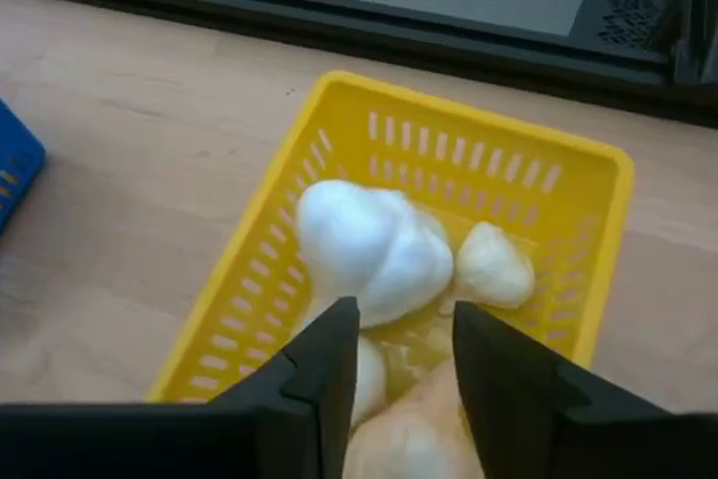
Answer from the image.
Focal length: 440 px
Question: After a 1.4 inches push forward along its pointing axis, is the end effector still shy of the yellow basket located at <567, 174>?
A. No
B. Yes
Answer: B

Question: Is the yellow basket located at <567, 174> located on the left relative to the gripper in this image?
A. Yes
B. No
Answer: B

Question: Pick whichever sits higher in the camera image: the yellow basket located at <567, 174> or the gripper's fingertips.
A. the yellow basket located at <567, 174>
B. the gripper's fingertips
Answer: A

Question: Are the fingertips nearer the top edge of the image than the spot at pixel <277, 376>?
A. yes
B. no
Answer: A

